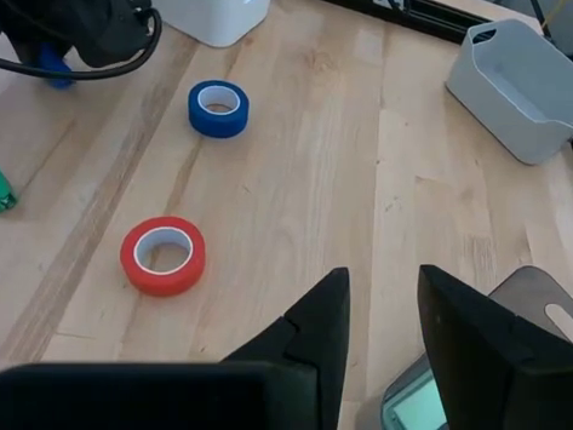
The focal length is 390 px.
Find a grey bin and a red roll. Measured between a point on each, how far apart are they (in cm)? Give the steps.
Grey bin: at (525, 90), depth ≈ 59.7 cm
Red roll: at (164, 229), depth ≈ 31.5 cm
Gap across the image ≈ 46.8 cm
Depth gap = 59.7 − 31.5 = 28.2 cm
Distance = √(gap across the image² + depth gap²) = √(46.8² + 28.2²) = 54.6 cm
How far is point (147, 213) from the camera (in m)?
0.343
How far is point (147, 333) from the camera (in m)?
0.293
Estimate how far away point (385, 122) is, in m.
0.492
